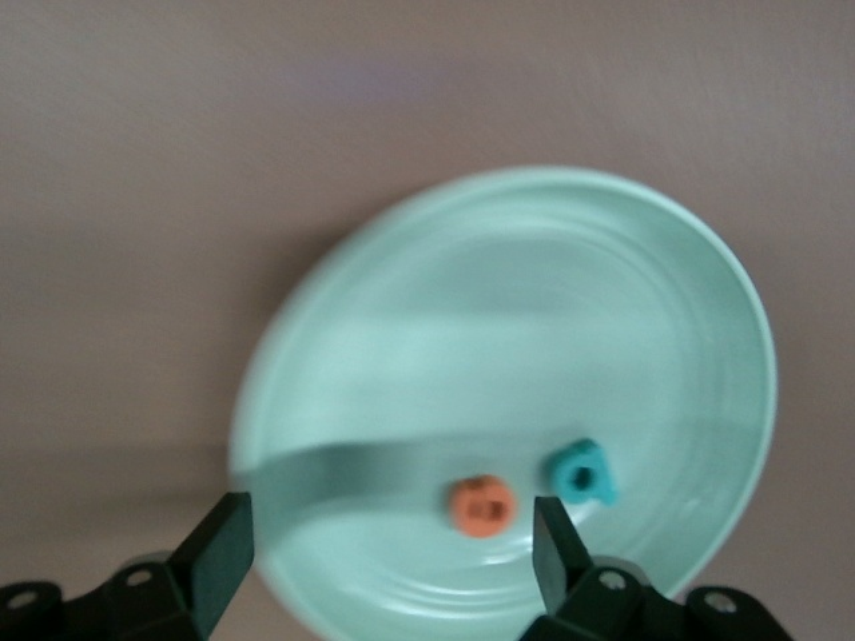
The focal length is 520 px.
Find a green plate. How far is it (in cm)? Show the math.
Location: (517, 314)
Opposite edges: (235, 480), (769, 329)
Span in the image = √((769 - 235)² + (480 - 329)²) = 555 px
Real span ≈ 19.3 cm
Depth = focal length × real span / span in the image = 520 × 19.3 / 555 = 18.1 cm
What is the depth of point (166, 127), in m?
0.157
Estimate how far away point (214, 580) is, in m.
0.125
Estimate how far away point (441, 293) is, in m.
0.181
